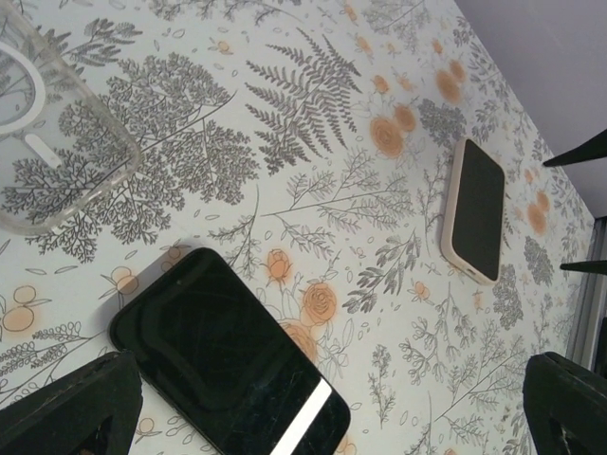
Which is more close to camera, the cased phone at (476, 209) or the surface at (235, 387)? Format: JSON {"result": "surface at (235, 387)"}
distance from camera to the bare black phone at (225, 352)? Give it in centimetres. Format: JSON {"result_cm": 22.8}
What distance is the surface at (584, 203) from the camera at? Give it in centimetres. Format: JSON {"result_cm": 58.7}
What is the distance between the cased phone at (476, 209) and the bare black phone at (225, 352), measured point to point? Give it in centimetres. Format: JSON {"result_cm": 28.7}
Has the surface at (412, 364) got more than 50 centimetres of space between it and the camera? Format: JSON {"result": false}
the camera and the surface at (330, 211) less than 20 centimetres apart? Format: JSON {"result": false}
